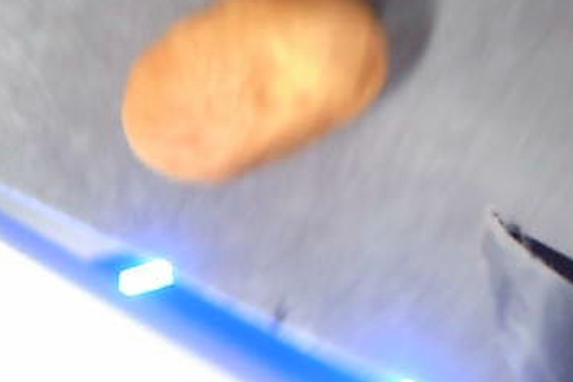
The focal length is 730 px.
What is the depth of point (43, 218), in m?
0.336
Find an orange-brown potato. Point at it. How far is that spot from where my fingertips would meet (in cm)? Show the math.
Where the fingertips would meet: pixel (249, 267), depth ≈ 12.3 cm
Orange-brown potato: pixel (283, 60), depth ≈ 22.6 cm
Ahead = object depth - fingertip depth = 22.6 - 12.3 = 10.3 cm
Right of the fingertips ≈ 1.1 cm
Down from the fingertips ≈ -3.9 cm
Total distance = √(ahead² + right² + down²) = √(10.3² + 1.1² + (-3.9)²) = 11.1 cm
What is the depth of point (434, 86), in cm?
25.0
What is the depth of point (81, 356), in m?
0.329
